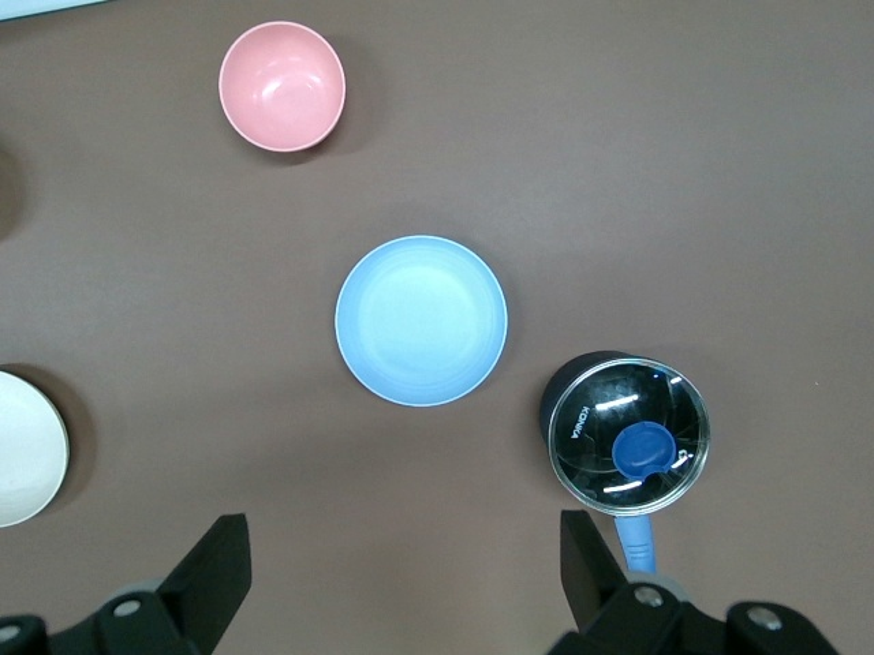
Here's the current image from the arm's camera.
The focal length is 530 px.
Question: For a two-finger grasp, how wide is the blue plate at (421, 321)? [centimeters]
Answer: 20

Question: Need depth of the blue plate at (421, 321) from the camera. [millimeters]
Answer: 631

